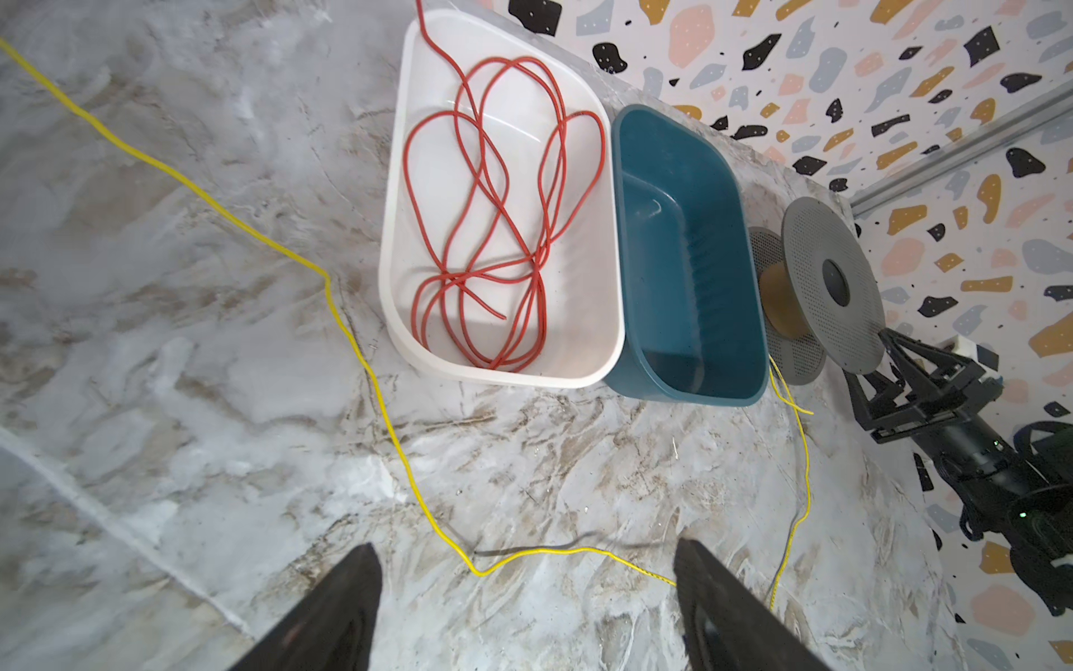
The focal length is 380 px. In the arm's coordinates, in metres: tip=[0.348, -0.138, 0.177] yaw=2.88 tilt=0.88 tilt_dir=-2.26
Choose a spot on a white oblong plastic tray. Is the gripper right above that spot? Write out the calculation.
White oblong plastic tray: at (587, 329)
Spot straight below the gripper: (404, 520)
Gap right in the picture ≈ 0.117 m
Gap up in the picture ≈ 0.123 m
Picture right, in the arm's axes = (cos(yaw), sin(yaw)) = (cos(2.88), sin(2.88)) = (-0.966, 0.259)
Picture up, in the arm's axes = (-sin(yaw), cos(yaw)) = (-0.259, -0.966)
Move = gap right * picture right + gap up * picture up = 0.117 * (-0.966, 0.259) + 0.123 * (-0.259, -0.966) = (-0.145, -0.089) m
Target = tip + move = (0.348, -0.138) + (-0.145, -0.089) = (0.203, -0.227) m
Distance to move = sqrt((-0.145)^2 + (-0.089)^2) = 0.170 m
Lined up (within 0.02 m)? 0.170 >= 0.02, so no
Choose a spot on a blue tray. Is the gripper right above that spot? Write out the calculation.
Blue tray: at (694, 350)
Spot straight below the gripper: (404, 520)
Gap right in the picture ≈ 0.269 m
Gap up in the picture ≈ 0.137 m
Picture right, in the arm's axes = (cos(yaw), sin(yaw)) = (cos(2.88), sin(2.88)) = (-0.966, 0.259)
Picture up, in the arm's axes = (-sin(yaw), cos(yaw)) = (-0.259, -0.966)
Move = gap right * picture right + gap up * picture up = 0.269 * (-0.966, 0.259) + 0.137 * (-0.259, -0.966) = (-0.295, -0.063) m
Target = tip + move = (0.348, -0.138) + (-0.295, -0.063) = (0.053, -0.201) m
Distance to move = sqrt((-0.295)^2 + (-0.063)^2) = 0.302 m
Lined up (within 0.02 m)? 0.302 >= 0.02, so no
